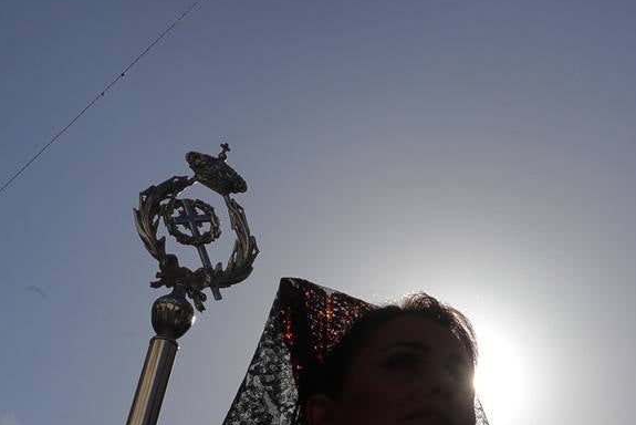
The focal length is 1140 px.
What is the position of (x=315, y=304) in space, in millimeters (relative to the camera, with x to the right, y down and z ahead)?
(-5, 244, 2979)

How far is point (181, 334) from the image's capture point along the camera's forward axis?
3.23 m

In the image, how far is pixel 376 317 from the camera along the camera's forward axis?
2.82m

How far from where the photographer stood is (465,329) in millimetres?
2914

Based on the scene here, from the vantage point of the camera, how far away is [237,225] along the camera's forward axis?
147 inches

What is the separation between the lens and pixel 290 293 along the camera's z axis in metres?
2.98

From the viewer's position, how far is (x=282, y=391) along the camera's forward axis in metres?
2.89

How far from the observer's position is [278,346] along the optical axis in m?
2.96

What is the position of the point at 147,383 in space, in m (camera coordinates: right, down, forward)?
(-0.45, 0.46, 3.00)

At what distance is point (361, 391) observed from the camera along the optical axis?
2.61 meters

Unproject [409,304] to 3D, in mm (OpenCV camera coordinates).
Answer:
(236, 238, 2905)

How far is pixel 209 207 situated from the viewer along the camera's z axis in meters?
3.73
